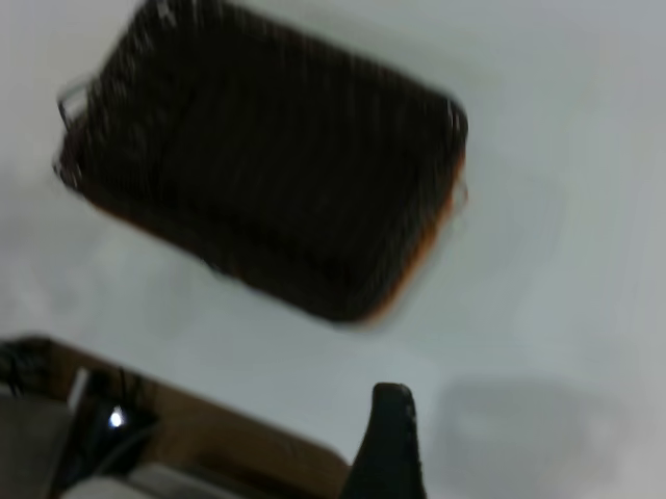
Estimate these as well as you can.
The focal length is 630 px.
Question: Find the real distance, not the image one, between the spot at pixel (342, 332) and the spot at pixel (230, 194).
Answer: About 7 inches, straight-line.

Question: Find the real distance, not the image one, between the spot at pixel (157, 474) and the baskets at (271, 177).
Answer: About 27 inches, straight-line.

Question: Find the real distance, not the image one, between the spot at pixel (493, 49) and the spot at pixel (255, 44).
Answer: About 9 inches, straight-line.

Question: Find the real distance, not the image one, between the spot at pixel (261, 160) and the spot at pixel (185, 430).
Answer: About 42 inches, straight-line.

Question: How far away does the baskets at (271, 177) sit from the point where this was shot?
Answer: 25 inches from the camera.

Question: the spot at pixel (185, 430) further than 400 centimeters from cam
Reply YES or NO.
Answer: NO.

